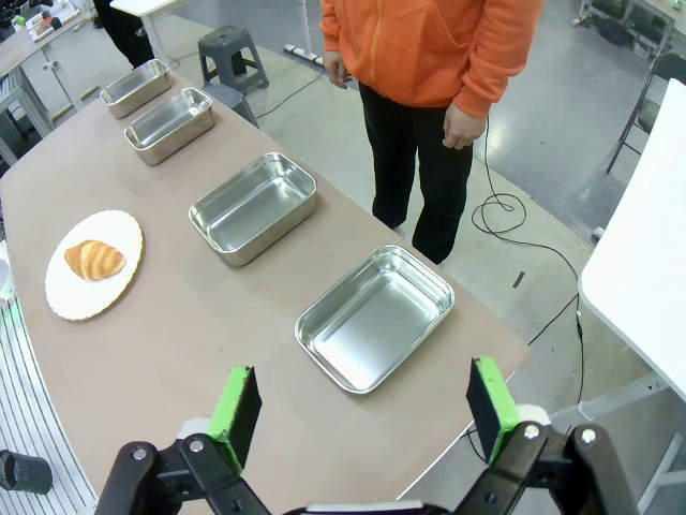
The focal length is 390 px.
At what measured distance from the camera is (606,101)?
84.33 inches

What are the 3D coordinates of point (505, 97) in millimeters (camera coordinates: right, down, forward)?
(1025, -1067, 2139)

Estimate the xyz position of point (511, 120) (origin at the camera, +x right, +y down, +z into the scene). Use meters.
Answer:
(0.992, -0.854, 2.020)

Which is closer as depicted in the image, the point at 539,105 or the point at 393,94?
the point at 393,94

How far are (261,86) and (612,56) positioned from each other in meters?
3.080

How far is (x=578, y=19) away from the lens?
9.217 feet

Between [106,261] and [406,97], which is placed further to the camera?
[406,97]

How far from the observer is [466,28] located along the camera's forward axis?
0.592 metres

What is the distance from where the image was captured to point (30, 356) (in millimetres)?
658

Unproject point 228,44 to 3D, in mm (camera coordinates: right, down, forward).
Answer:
(-651, -1254, 1877)

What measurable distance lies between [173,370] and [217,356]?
0.228 feet

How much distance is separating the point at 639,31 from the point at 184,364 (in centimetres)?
464.5

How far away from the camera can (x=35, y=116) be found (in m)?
1.552

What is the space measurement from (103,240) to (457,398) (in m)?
0.636

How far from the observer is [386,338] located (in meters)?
0.504

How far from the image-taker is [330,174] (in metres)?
1.869

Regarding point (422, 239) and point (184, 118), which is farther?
point (422, 239)

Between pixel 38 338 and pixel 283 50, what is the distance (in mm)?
2672

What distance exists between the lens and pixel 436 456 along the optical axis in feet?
1.370

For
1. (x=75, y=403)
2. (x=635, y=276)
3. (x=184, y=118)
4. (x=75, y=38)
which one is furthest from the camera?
(x=75, y=38)

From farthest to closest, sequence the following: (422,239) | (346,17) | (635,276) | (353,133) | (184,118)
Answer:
(353,133) → (422,239) → (184,118) → (346,17) → (635,276)

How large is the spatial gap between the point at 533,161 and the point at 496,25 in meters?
1.497

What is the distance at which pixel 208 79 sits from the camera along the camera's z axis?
2.262 meters
